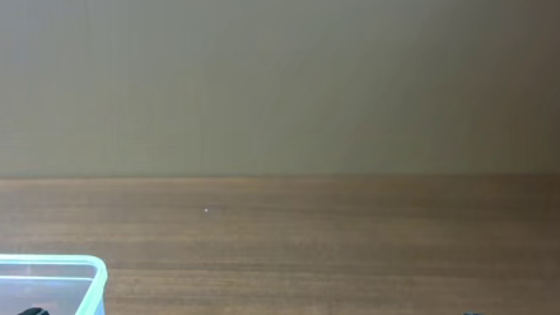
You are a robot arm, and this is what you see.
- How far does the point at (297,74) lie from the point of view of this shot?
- Roughly 59.4 cm.
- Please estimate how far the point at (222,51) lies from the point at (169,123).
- ~13.0 cm
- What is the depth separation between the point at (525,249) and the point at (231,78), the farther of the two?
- Looks like 11.6 cm.
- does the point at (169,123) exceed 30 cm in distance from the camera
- Yes
